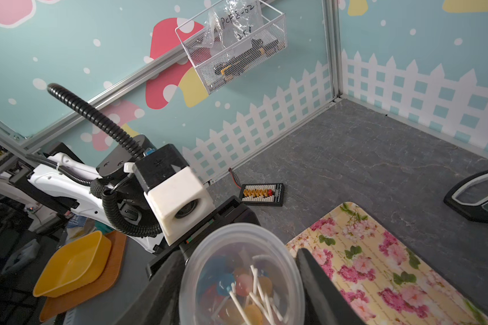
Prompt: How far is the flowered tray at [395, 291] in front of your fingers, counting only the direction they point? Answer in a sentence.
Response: The approach depth from the fingertips to the flowered tray at [395, 291] is about 15.3 cm.

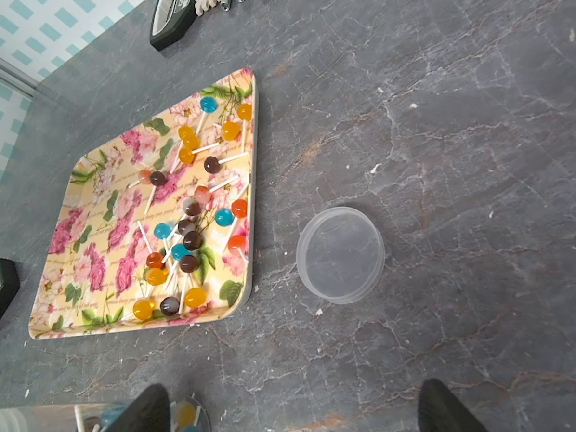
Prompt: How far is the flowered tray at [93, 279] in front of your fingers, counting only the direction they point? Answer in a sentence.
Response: The approach depth from the fingertips to the flowered tray at [93, 279] is about 21.5 cm.

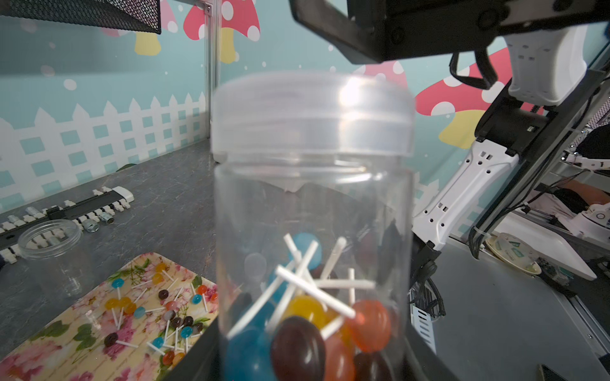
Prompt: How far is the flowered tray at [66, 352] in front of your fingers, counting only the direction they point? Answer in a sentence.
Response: The approach depth from the fingertips to the flowered tray at [66, 352] is about 8.9 cm.

